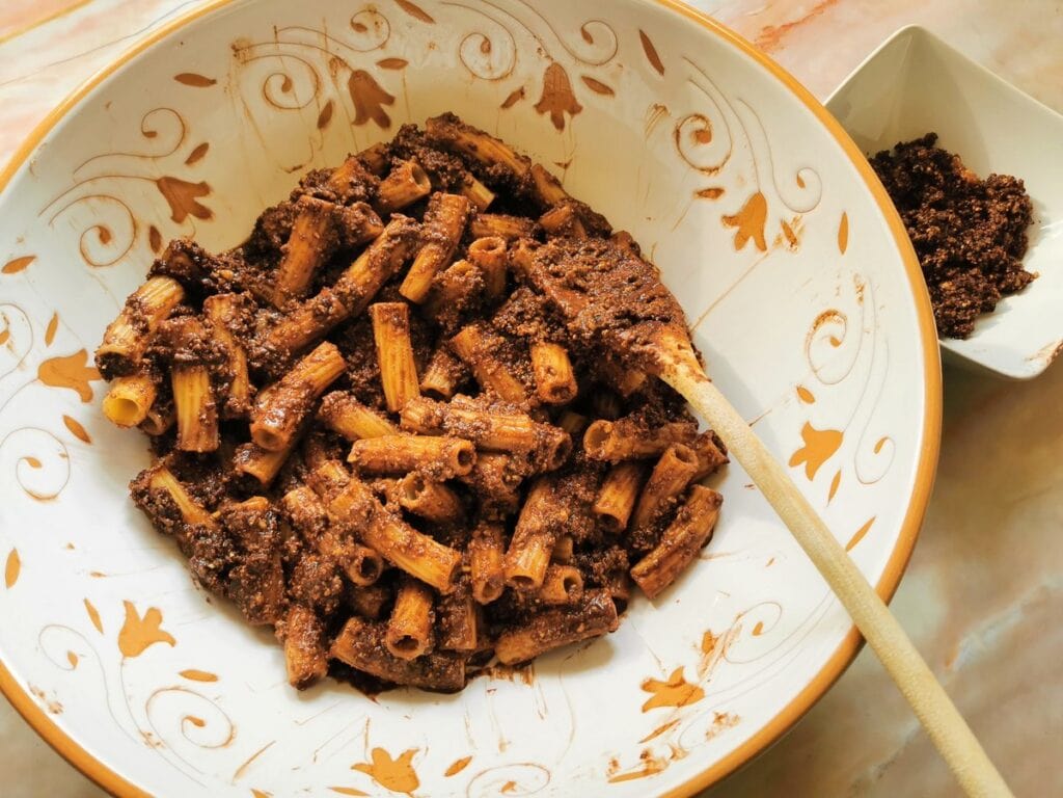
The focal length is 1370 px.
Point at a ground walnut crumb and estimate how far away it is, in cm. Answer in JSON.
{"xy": [958, 229], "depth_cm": 54.8}
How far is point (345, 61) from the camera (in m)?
0.517
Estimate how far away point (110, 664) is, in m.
0.440
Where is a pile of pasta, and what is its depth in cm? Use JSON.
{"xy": [406, 422], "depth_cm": 47.6}
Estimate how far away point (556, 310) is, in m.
0.486
